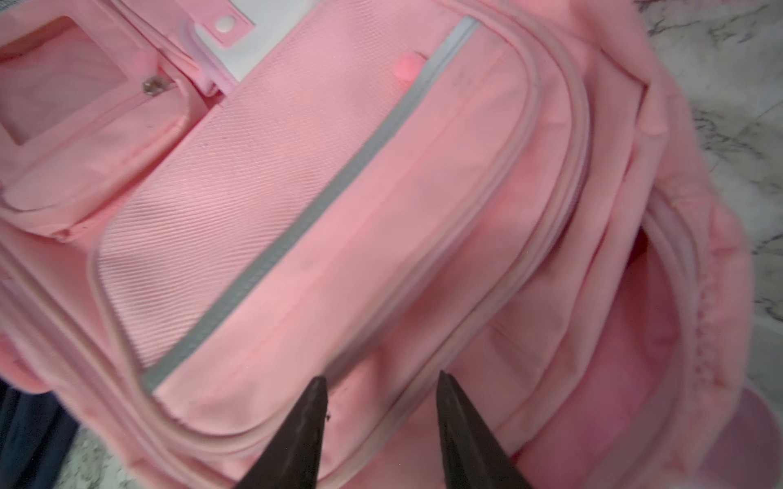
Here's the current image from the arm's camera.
Gripper direction (vertical, image) to get away from the grey reflective strip: down.
Carrying the grey reflective strip to the pink fabric @ (528, 253) means a horizontal move to the right in the frame.
